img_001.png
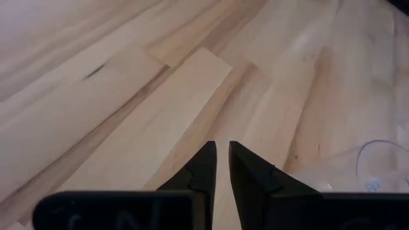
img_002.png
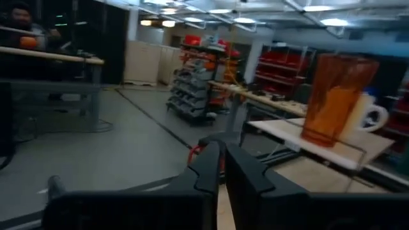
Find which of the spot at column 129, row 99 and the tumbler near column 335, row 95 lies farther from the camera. The spot at column 129, row 99 is further away.
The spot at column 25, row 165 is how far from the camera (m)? The depth is 1.736 metres.
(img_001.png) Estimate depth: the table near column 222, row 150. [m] Estimated at 0.181 metres.
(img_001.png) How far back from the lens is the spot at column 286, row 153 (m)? About 0.203 metres from the camera.
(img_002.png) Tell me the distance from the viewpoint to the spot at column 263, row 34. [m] About 5.074 metres from the camera.
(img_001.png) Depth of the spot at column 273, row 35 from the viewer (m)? Roughly 0.288 metres from the viewpoint.
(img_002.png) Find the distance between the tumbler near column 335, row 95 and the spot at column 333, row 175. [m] About 0.374 metres, straight-line.
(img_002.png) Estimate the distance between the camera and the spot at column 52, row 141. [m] 2.173 metres or so.
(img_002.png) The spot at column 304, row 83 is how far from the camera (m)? Its depth is about 4.867 metres.
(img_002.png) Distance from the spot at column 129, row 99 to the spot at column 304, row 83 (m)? Around 3.983 metres, point to point.
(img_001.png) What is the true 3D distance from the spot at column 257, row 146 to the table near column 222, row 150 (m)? Just about 0.037 metres.
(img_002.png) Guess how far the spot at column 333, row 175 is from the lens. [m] Approximately 0.626 metres.
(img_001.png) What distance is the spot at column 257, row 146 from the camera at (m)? Roughly 0.195 metres.
